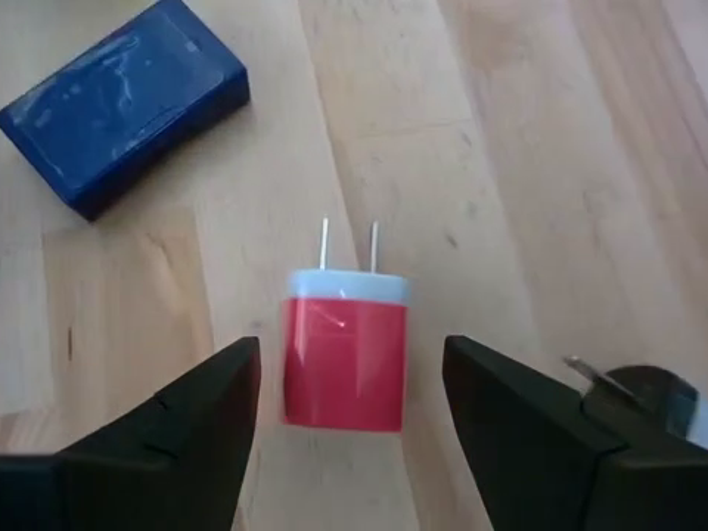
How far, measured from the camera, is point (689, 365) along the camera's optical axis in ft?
0.46

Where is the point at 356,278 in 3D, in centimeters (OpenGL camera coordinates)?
(0.0, -0.3, -10.4)

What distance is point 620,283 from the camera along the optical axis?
5.67 inches

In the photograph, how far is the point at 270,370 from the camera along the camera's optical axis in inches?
4.96

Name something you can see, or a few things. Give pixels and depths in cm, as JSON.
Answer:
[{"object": "dark blue block", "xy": [124, 103], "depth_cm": 12.2}, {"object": "pink-red charger plug", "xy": [345, 354], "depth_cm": 10.0}]

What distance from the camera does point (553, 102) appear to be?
6.16 inches

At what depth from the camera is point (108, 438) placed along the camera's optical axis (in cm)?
5.8

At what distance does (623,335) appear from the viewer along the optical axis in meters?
0.14

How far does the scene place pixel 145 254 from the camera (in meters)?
0.13

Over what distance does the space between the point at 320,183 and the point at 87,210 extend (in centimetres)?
6.5

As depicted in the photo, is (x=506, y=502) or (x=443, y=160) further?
(x=443, y=160)

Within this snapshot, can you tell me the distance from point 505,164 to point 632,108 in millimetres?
47

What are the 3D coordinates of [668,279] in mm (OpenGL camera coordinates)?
(91, -4, -146)

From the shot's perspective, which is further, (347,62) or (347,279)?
(347,62)

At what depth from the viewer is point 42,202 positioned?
129mm

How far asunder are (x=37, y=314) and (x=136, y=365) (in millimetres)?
31

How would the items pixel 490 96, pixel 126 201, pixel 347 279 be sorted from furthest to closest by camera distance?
1. pixel 490 96
2. pixel 126 201
3. pixel 347 279

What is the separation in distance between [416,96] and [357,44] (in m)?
0.03
